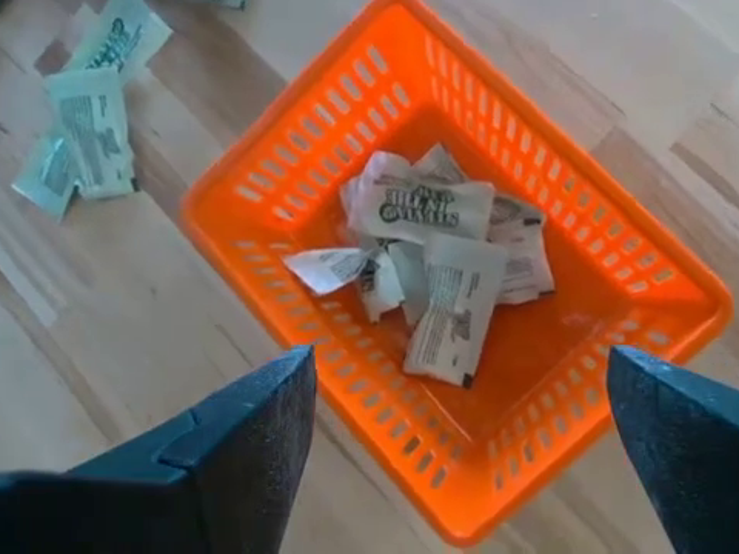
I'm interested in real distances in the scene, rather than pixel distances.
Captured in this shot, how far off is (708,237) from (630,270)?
0.045 metres

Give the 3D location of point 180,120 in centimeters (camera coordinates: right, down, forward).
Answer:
(-9.3, -7.8, 26.1)

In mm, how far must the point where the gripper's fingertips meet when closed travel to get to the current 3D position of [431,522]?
72

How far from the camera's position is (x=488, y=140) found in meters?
0.195

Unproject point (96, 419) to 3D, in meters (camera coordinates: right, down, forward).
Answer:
(-0.135, 0.071, 0.263)

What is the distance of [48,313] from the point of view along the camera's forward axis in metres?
0.276

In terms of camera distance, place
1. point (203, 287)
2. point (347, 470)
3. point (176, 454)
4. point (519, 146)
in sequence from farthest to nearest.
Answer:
1. point (203, 287)
2. point (347, 470)
3. point (519, 146)
4. point (176, 454)

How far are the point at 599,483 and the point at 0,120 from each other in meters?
0.353

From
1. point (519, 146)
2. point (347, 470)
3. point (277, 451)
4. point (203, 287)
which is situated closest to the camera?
point (277, 451)

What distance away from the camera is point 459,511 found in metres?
0.157

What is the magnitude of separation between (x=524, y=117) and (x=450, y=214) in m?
0.053

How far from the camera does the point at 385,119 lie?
0.704 feet

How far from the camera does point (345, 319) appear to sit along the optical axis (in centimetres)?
21.3

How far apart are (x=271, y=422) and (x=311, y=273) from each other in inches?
5.01

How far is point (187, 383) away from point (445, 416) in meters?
0.126

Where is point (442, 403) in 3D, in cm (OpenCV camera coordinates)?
(3.1, 5.4, 20.9)

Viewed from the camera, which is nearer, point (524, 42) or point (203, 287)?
point (524, 42)

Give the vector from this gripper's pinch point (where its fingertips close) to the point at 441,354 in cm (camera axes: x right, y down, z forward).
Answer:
(0.7, 1.3, 9.6)

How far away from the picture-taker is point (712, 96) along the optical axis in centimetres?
18.8

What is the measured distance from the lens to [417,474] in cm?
16.2

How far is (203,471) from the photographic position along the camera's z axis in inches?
2.50

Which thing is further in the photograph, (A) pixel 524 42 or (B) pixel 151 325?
(B) pixel 151 325

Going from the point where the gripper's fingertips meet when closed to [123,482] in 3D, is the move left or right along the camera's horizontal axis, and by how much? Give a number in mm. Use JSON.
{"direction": "left", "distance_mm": 46}

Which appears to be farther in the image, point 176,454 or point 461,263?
point 461,263

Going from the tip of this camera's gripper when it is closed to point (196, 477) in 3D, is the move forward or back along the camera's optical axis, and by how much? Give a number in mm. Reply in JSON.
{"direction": "back", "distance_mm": 45}

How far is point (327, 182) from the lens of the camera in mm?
224

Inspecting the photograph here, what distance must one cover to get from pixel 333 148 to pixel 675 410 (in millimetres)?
166
